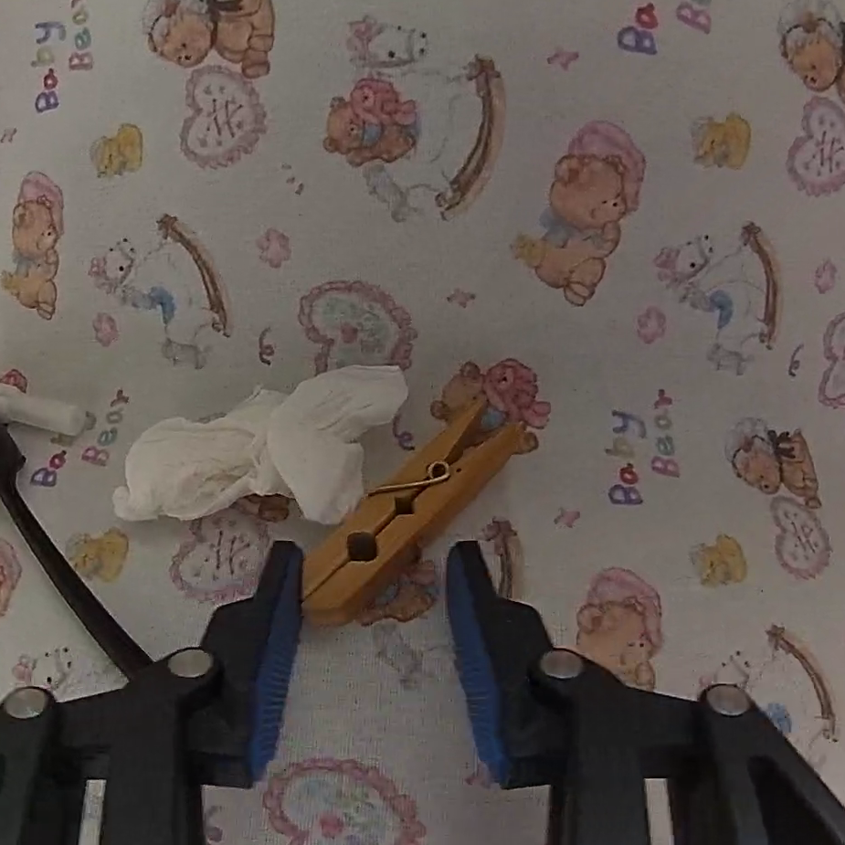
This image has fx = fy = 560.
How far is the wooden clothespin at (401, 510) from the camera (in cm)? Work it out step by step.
True size ≈ 1.8 cm
Edge pixels: (377, 487), (431, 539)
Size in the image = √((431 − 377)² + (539 − 487)²) = 75 px
Distance = focal length × true size / size in the image = 560 × 1.8 / 75 = 13.4 cm
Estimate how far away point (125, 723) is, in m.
0.062
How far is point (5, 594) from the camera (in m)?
0.122
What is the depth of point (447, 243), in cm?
14.2
